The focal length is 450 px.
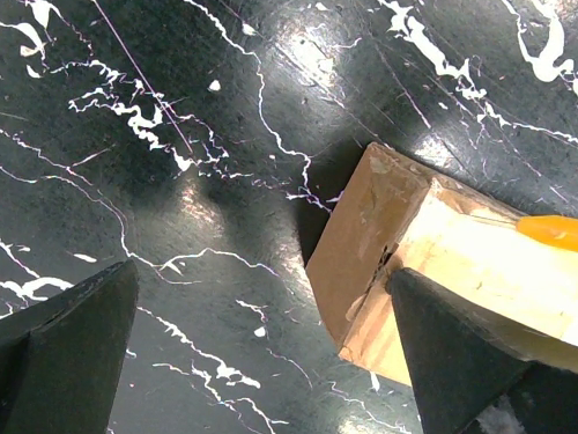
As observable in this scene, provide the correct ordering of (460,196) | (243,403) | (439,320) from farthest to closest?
(243,403) > (460,196) > (439,320)

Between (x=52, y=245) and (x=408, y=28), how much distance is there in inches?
7.46

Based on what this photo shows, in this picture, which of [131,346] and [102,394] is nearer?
[102,394]

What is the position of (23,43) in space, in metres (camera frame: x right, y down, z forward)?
(-0.109, -0.071, 0.179)

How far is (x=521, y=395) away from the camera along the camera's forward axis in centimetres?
7.5

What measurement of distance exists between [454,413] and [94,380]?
3.36 inches

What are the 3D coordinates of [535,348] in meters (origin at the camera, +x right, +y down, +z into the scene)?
(0.044, 0.024, 0.082)

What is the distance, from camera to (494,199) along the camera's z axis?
0.739 ft

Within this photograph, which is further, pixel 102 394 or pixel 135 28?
pixel 135 28

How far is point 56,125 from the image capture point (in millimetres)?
191

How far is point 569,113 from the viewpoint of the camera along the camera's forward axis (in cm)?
21.6

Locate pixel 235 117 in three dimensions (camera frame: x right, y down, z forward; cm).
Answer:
(-2.4, -4.4, 19.9)

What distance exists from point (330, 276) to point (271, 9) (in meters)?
0.113

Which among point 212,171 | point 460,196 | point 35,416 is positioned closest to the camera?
point 35,416

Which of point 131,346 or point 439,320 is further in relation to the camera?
point 131,346

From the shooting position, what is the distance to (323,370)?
0.251 meters

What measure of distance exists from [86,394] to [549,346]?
10.0 centimetres

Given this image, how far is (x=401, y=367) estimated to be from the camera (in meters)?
0.166

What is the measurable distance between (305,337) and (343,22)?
0.512 feet

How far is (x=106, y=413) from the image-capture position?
11.9cm

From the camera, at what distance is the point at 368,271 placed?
159mm

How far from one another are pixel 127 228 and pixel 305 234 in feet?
0.279

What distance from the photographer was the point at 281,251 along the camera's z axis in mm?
223
